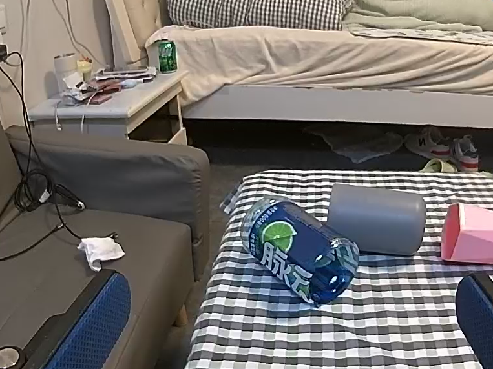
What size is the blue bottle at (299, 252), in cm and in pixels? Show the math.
True size: about 12.0 cm
Opposite edges: (245, 217), (348, 284)
Size in the image = sqrt((348 - 245)^2 + (284 - 217)^2) = 123 px
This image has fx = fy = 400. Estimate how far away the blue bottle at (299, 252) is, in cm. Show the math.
Depth = focal length * true size / size in the image = 400 * 12.0 / 123 = 39.0 cm
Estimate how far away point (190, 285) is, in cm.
83.9
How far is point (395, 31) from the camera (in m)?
1.577
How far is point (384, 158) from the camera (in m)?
1.816
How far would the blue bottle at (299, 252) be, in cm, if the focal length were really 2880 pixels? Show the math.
Depth = focal length * true size / size in the image = 2880 * 12.0 / 123 = 281.0 cm
